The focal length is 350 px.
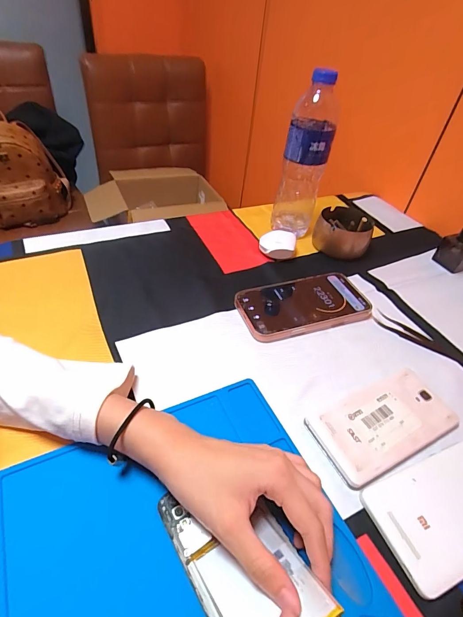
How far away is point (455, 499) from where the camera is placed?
0.29 m

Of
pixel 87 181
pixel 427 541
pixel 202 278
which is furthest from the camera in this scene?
pixel 87 181

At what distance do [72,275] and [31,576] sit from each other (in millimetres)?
327

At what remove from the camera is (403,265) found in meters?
0.55

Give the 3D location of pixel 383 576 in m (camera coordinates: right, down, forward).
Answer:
(0.108, 0.190, 0.248)

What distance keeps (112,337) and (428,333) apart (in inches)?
15.09

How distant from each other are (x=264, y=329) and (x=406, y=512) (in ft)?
0.69

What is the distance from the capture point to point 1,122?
3.006ft

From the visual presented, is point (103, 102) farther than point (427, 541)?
Yes

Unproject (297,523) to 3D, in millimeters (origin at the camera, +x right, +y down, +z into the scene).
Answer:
(42, 137, 223)

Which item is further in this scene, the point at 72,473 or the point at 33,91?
the point at 33,91

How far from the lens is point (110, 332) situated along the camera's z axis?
1.264 ft

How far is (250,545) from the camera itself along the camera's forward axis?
21.2 cm

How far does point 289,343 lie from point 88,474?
0.24m

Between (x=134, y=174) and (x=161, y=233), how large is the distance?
0.68 metres

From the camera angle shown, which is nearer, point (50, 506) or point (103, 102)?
point (50, 506)

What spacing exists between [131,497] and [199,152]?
1.30m

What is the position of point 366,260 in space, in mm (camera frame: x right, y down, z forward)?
(210, -74, 545)

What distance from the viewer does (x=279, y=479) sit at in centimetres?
22.9

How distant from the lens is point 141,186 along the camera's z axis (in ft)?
3.52

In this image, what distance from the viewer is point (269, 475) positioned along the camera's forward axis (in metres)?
0.23

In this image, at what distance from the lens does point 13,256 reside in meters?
0.47

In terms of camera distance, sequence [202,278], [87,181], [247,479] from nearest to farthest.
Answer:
[247,479] < [202,278] < [87,181]
